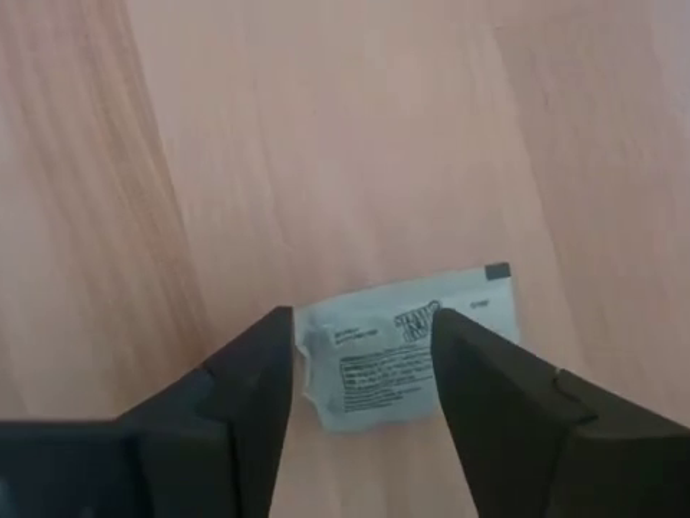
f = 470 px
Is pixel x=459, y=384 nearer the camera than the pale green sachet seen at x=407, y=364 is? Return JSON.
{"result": true}

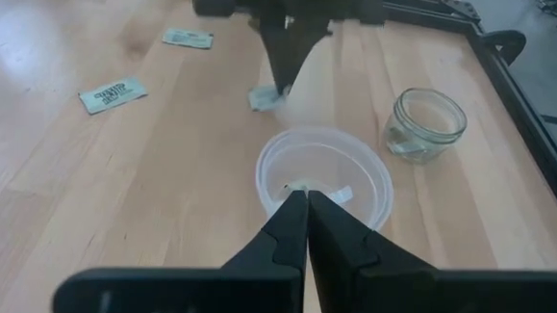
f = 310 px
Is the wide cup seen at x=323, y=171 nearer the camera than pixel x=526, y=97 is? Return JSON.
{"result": true}

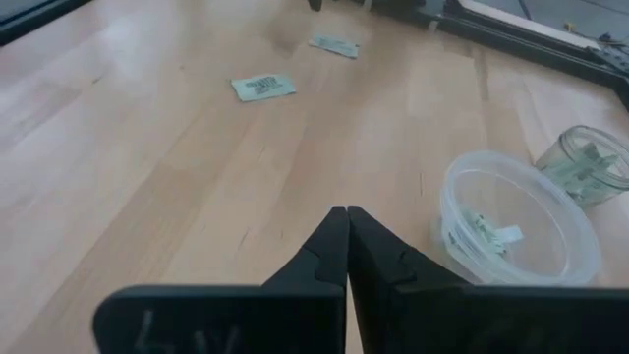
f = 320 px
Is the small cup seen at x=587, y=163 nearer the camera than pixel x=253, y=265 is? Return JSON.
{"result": false}

